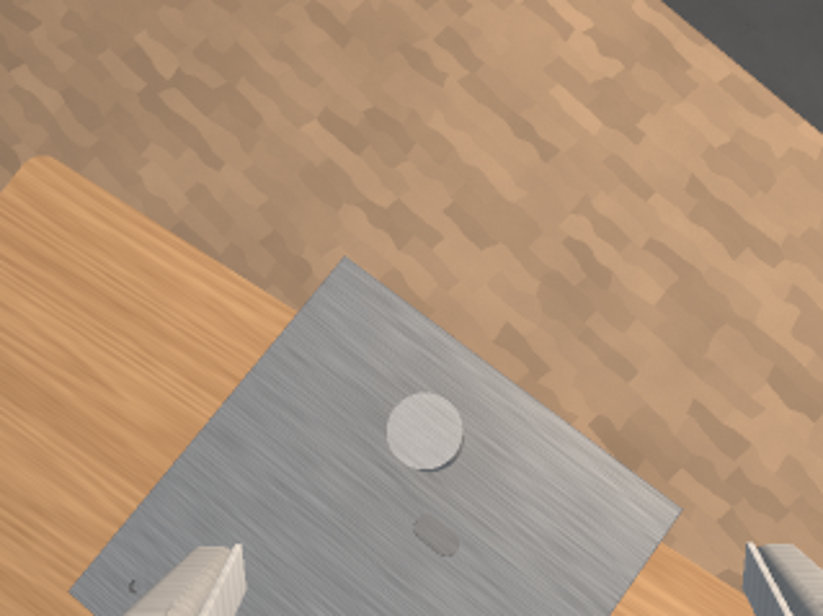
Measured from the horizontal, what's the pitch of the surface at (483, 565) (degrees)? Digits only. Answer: 0
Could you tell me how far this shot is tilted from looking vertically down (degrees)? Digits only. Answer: 14
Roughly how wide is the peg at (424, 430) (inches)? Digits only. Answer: 1
